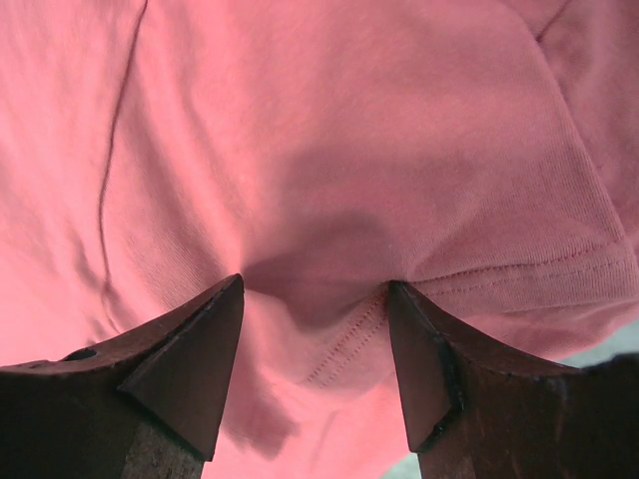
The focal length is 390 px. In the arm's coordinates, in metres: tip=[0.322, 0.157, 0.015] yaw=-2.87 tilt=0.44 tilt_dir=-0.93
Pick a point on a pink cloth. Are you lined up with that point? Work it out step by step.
Pink cloth: at (326, 150)
Going straight down, the gripper lands at: (313, 286)
Error right in the image ≈ 0.005 m
Error up in the image ≈ 0.053 m
Image right, in the arm's axes = (cos(yaw), sin(yaw)) = (cos(-2.87), sin(-2.87)) = (-0.963, -0.268)
Image up, in the arm's axes = (-sin(yaw), cos(yaw)) = (0.268, -0.963)
Move = error right × image right + error up × image up = 0.005 × (-0.963, -0.268) + 0.053 × (0.268, -0.963) = (0.009, -0.052) m
New position = tip + move = (0.322, 0.157) + (0.009, -0.052) = (0.331, 0.105) m
Distance to move = √(0.009² + (-0.052)²) = 0.053 m
Lined up (within 0.02 m)? 0.053 ≥ 0.02, so no
